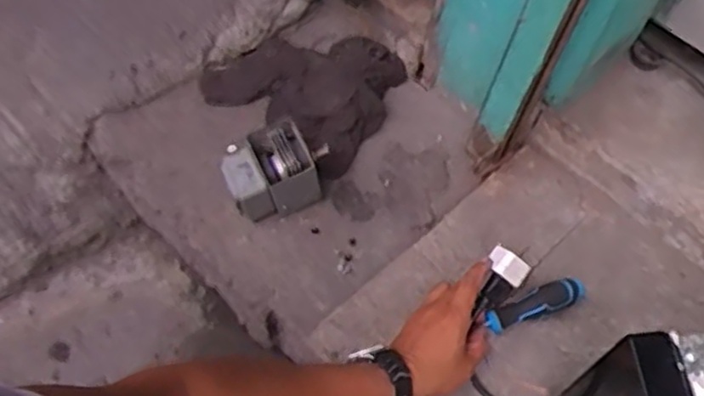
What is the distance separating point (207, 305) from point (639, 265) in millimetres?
559

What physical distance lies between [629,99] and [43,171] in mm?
779

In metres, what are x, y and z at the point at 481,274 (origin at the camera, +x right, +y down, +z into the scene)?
(0.135, 0.079, 0.703)

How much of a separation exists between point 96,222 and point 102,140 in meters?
0.115

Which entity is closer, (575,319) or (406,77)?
(575,319)

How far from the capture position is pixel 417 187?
895 mm

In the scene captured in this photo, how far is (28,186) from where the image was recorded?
916mm

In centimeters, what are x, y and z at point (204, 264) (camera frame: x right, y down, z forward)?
(-19.0, 8.6, 86.9)

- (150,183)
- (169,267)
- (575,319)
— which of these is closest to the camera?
(575,319)

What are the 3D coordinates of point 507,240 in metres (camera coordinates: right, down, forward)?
(0.186, 0.052, 0.812)

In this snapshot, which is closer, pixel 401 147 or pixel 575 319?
pixel 575 319

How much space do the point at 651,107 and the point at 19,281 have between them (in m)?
0.861

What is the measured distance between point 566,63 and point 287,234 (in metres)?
0.383

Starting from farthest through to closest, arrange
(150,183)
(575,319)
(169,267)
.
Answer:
(169,267)
(150,183)
(575,319)

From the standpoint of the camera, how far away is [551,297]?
72.9 centimetres

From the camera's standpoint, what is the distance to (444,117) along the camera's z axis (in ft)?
3.221

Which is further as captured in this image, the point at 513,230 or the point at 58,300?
the point at 58,300

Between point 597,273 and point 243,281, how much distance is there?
0.416 m

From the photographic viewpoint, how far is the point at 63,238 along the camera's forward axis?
93.1 cm

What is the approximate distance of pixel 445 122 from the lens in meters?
0.978

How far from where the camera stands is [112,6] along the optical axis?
3.281 ft

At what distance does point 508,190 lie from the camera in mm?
853

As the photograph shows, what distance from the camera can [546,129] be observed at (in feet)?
2.864
